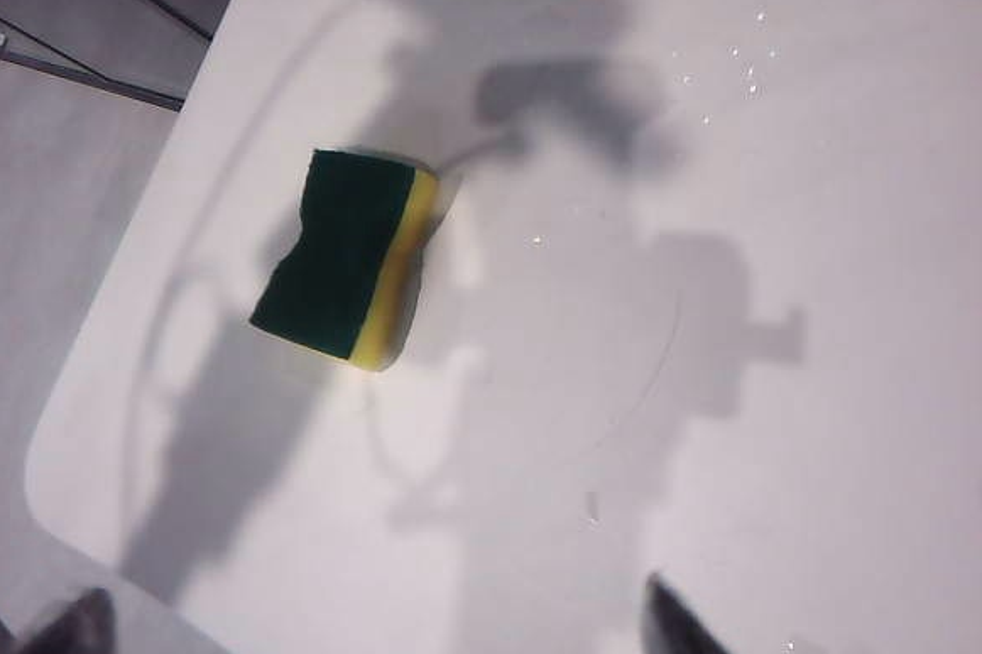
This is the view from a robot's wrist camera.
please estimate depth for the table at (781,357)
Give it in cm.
29.0cm from the camera.
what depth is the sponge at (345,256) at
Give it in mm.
Estimated at 388mm.
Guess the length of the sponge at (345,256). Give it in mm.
Somewhere around 106mm.
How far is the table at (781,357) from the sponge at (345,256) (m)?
They're about 0.208m apart.
